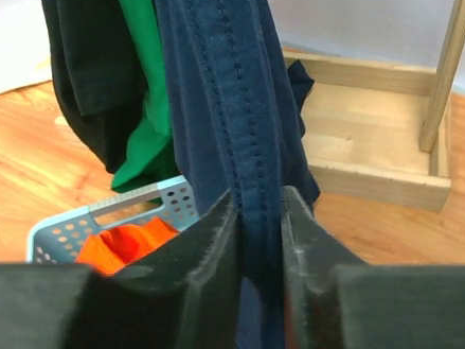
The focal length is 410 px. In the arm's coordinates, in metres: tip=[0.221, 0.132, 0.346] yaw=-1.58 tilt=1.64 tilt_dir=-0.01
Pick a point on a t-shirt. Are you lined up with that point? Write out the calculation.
T-shirt: at (222, 50)
Spot straight below the gripper: (262, 197)
Offset right in the image ≈ -0.005 m
Offset up in the image ≈ 0.000 m
Image right, in the arm's axes = (cos(yaw), sin(yaw)) = (cos(-1.58), sin(-1.58)) = (-0.009, -1.000)
Image up, in the arm's axes = (-sin(yaw), cos(yaw)) = (1.000, -0.009)
Move = offset right × image right + offset up × image up = -0.005 × (-0.009, -1.000) + 0.000 × (1.000, -0.009) = (0.000, 0.005) m
Target = tip + move = (0.221, 0.132) + (0.000, 0.005) = (0.221, 0.137) m
Distance to move = √(0.000² + 0.005²) = 0.005 m
Lined up (within 0.02 m)? 0.005 < 0.02, so yes
